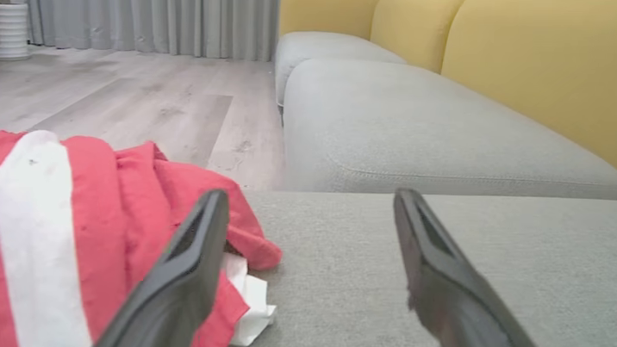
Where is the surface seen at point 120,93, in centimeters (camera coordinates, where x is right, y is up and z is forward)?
(-100.0, 42.7, 222.3)

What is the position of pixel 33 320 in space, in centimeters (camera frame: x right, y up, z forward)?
(-12.3, -6.6, 18.5)

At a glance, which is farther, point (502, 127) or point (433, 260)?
point (502, 127)

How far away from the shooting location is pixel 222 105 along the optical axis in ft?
7.103

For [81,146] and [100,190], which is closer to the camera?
[100,190]

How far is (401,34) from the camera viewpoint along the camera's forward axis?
2096 millimetres

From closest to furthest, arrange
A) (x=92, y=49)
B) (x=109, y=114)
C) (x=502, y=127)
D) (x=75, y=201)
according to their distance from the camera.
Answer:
(x=75, y=201), (x=502, y=127), (x=109, y=114), (x=92, y=49)

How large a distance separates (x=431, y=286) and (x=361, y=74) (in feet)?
3.960

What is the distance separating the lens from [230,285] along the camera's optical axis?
236 millimetres

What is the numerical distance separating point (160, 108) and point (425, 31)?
1.277m

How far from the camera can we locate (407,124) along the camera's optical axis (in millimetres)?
778

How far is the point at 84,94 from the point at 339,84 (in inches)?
64.65

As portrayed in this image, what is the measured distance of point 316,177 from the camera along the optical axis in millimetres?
692

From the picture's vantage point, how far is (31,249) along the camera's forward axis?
0.660 ft

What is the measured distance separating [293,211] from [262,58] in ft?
11.316

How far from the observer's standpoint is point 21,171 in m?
0.233

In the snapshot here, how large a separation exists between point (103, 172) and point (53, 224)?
4.6cm

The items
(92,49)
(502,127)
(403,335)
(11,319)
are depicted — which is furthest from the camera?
(92,49)

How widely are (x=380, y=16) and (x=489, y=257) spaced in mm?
2436

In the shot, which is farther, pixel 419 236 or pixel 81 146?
pixel 81 146

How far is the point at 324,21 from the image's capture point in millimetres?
2748

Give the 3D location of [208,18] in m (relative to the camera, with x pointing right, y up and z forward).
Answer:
(-0.834, 1.305, 3.510)

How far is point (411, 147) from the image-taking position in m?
0.694
